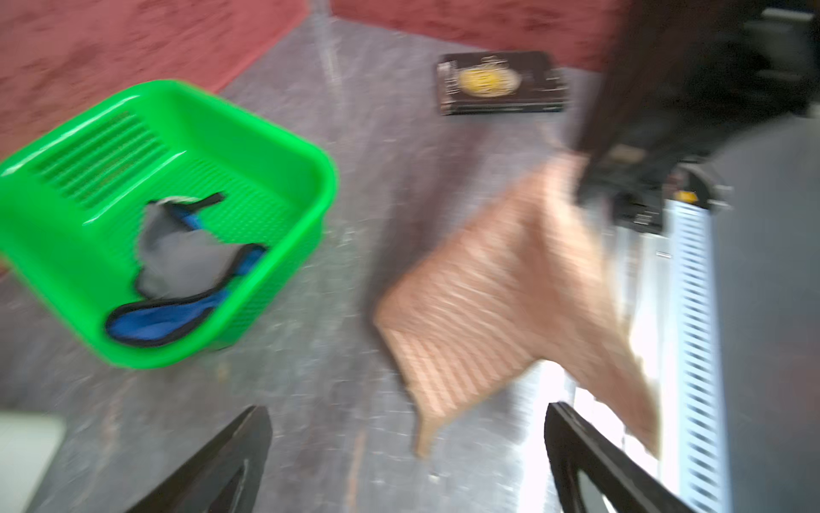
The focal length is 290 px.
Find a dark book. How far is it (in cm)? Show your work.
Pixel: (485, 81)
Endpoints: (437, 84), (563, 80)
Span in the image = √((563 − 437)² + (84 − 80)²) = 126 px
Physical span ≈ 22.2 cm
Depth = focal length × physical span / span in the image = 290 × 22.2 / 126 = 51.1 cm
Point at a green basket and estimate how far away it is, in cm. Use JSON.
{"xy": [163, 141], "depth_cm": 45.4}
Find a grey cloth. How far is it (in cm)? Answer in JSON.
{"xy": [186, 260], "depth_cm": 28.8}
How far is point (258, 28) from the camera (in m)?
0.627
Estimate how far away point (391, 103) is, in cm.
52.6
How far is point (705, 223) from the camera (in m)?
0.390
